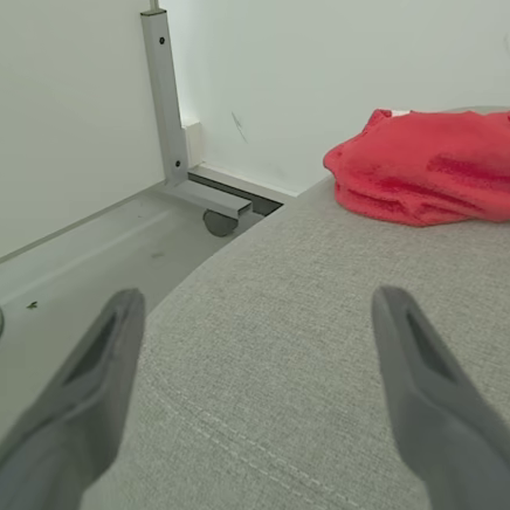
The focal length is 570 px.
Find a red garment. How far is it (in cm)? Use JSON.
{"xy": [434, 167], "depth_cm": 34.9}
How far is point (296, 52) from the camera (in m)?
0.87
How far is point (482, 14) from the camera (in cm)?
69.3
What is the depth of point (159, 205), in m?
1.12
